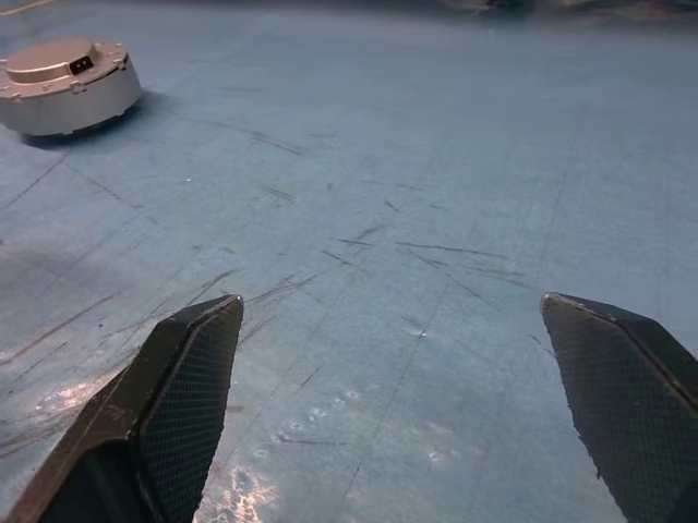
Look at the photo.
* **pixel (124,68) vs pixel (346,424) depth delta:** 157 millimetres
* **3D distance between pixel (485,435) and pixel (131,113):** 323 millimetres
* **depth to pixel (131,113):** 321 millimetres
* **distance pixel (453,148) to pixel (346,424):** 174 millimetres
